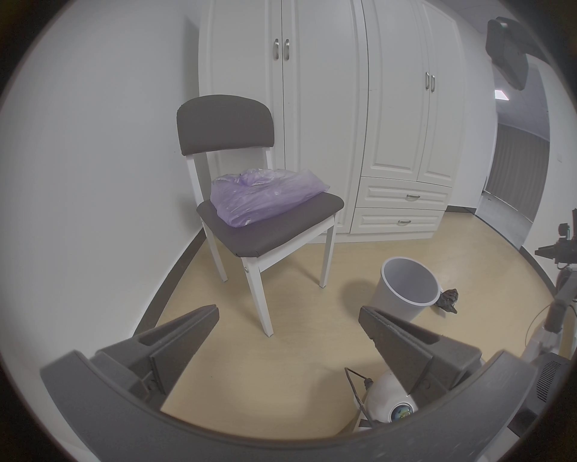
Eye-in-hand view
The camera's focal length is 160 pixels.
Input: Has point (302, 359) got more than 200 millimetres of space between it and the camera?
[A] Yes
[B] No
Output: A
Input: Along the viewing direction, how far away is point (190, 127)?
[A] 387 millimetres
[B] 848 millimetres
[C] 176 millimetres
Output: A
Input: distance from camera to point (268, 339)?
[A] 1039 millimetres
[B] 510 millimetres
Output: B
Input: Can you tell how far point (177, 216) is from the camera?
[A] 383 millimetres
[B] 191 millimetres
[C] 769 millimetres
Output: C
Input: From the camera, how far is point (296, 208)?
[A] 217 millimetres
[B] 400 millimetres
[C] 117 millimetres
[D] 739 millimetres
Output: B
